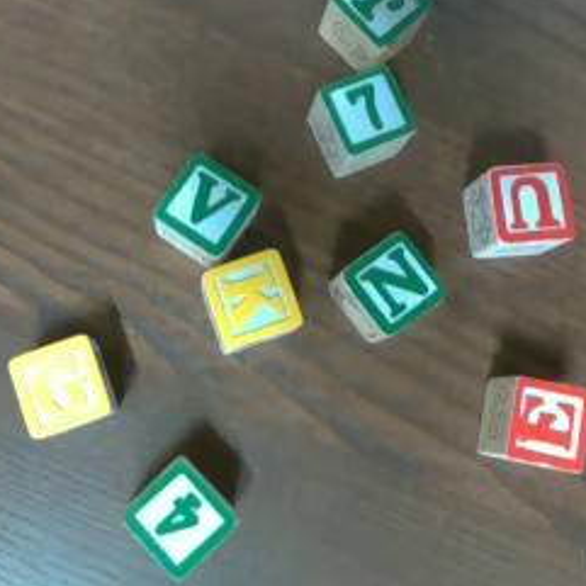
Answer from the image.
Q: Please state how far the red-lettered cube at (536, 421) has to travel left/right, up/down and forward/back, in directions relative to the camera, to get to the plain-looking yellow block at (54, 373). (in cm) Use signs: + is right and down and forward. Format: JSON
A: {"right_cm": -17.3, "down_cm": -1.8, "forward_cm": -0.1}
Q: Quick check: is the plain-looking yellow block at (54, 373) too wide for fingers that open to 5 cm? Format: JSON
A: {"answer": false}
